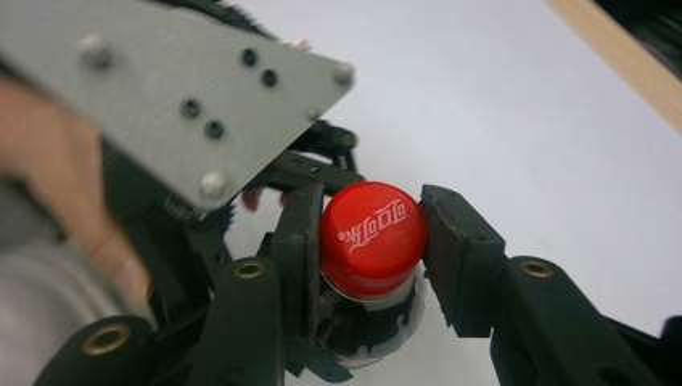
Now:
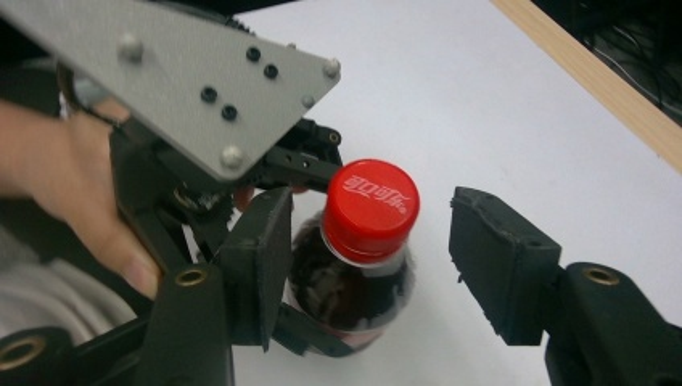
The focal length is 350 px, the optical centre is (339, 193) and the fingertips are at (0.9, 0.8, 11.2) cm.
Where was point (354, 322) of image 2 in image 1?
[354, 349]
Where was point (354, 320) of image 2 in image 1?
[354, 347]
